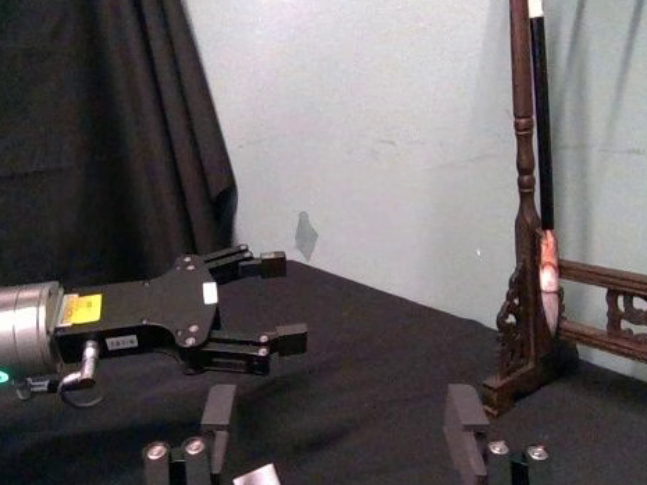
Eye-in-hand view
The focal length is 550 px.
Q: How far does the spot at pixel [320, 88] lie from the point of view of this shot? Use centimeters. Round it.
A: Approx. 69 cm
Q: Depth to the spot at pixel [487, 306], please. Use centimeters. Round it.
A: Approx. 54 cm
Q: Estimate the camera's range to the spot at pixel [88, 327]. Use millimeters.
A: Approx. 322 mm
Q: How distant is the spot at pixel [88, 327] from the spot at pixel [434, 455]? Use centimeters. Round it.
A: Approx. 24 cm
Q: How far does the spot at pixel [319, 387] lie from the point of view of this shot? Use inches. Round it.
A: Approx. 19 in
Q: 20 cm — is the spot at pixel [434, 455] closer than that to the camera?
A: No
